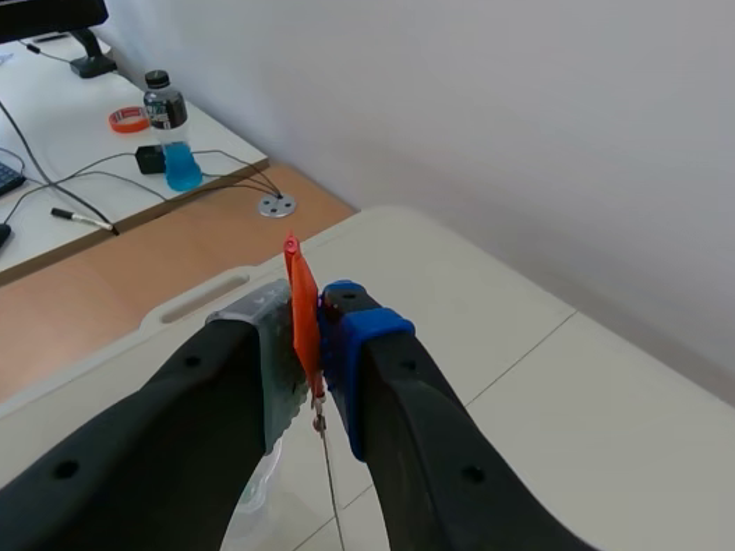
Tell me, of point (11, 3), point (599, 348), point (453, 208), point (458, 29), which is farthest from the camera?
point (11, 3)

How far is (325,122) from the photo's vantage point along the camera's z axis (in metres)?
0.982

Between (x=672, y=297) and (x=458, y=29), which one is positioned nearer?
(x=672, y=297)

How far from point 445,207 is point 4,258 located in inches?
29.47

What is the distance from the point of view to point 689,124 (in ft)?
1.725

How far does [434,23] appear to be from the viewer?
69.8 cm

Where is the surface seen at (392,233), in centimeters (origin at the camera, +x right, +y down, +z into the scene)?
(3.0, -4.9, 65.2)

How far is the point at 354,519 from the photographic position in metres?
0.408

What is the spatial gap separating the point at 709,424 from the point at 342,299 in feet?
1.569

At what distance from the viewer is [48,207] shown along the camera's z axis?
1028 millimetres

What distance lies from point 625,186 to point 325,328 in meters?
0.584

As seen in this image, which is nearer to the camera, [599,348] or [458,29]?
[599,348]

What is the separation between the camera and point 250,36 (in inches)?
40.61

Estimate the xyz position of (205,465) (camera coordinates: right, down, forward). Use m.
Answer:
(-0.025, 0.030, 0.085)

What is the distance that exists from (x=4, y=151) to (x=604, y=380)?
1.262 m

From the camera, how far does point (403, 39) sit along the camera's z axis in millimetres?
751

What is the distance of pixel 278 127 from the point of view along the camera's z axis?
1117 millimetres
